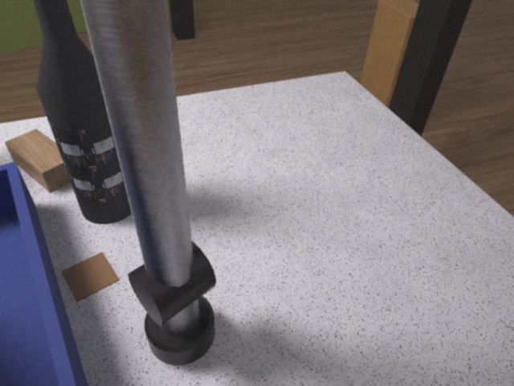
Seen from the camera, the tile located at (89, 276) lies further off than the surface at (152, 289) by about 6 in.
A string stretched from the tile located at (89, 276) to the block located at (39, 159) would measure 8 in.
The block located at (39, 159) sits 23 in from the camera.
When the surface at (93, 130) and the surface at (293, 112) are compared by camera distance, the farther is the surface at (293, 112).
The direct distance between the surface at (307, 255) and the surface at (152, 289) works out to 9 in.
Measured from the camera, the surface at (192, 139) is 27 in away.
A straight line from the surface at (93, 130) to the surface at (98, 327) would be 8 in long.
